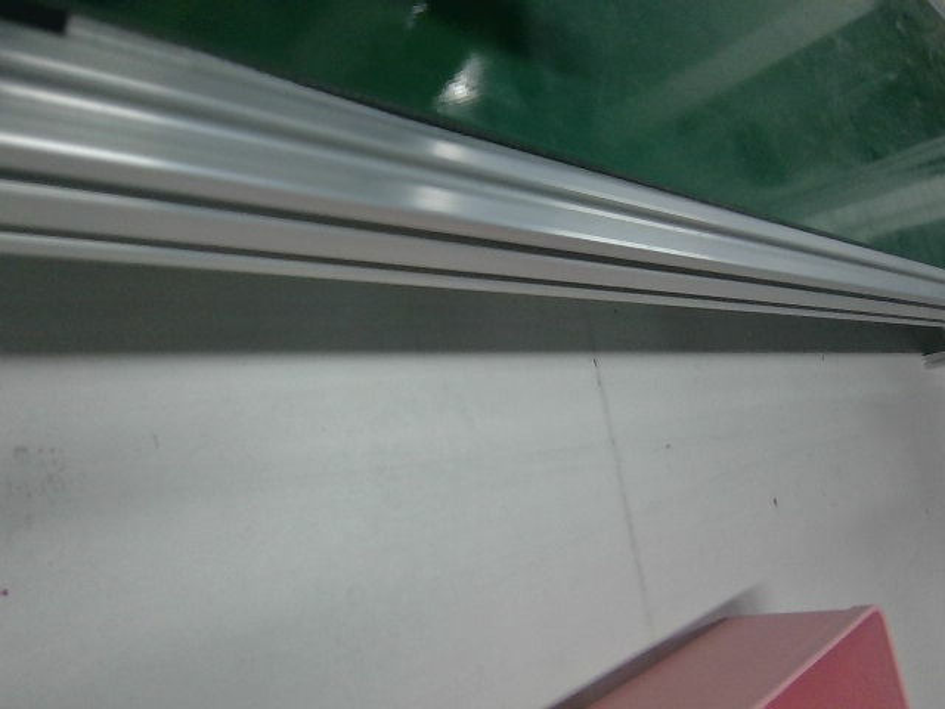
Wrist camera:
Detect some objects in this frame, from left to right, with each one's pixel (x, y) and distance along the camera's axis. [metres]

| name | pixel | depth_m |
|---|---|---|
| green chalkboard | [827, 117] | 0.320 |
| pink box | [845, 659] | 0.463 |

